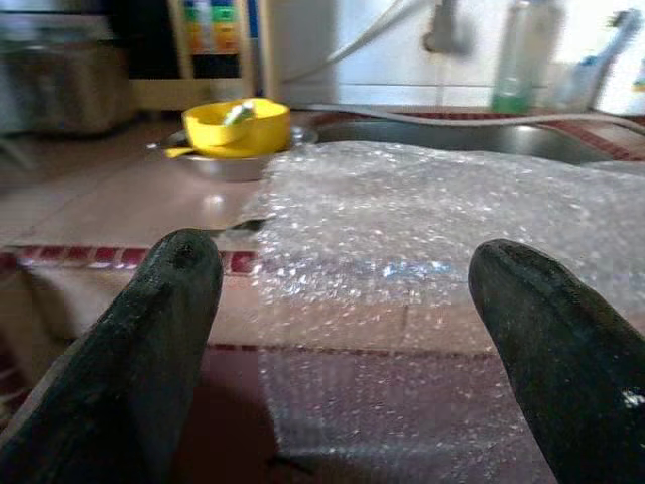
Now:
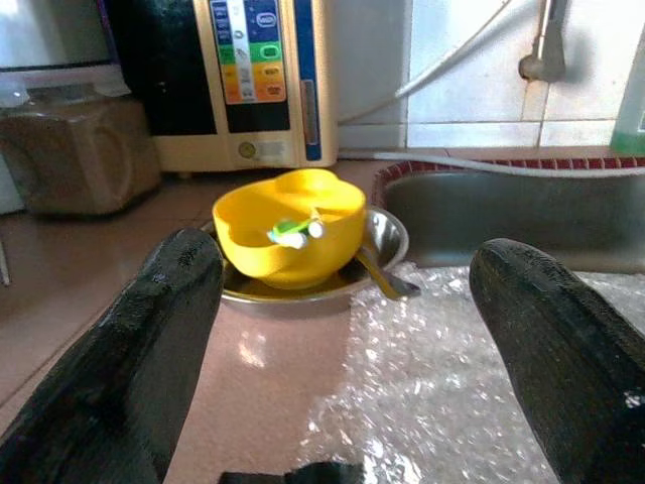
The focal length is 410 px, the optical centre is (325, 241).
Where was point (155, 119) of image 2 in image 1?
[133, 66]
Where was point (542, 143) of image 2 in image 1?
[441, 103]
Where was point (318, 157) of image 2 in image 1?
hidden
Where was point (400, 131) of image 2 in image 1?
[332, 90]
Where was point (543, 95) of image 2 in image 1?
[441, 65]
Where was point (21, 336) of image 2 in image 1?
[51, 192]
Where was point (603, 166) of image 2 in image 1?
[481, 119]
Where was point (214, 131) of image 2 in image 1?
[179, 76]
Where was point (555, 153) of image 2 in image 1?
[451, 110]
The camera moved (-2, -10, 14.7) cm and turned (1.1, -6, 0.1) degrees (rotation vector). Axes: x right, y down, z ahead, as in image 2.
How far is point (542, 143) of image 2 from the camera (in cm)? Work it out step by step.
Same point in image 1: (441, 103)
Lens distortion: small
Corrected for the turn = (441, 103) rotated by (-1.1, 6, -0.1) degrees = (488, 107)
Parallax in x = 488 - 542 = -54 px
Pixels from centre = 488 - 325 = 163 px
Depth = (focal length × move right - pixels from centre × move ahead) / parallax = (410 × (-2) - 163 × 14.7) / (-54) = (-820 - 2396.1) / (-54) = -3216.1 / (-54) = 59.6 cm
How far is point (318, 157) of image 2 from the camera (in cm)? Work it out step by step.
Same point in image 1: hidden, so can't triangulate
Estimated depth ≈ 47.6 cm
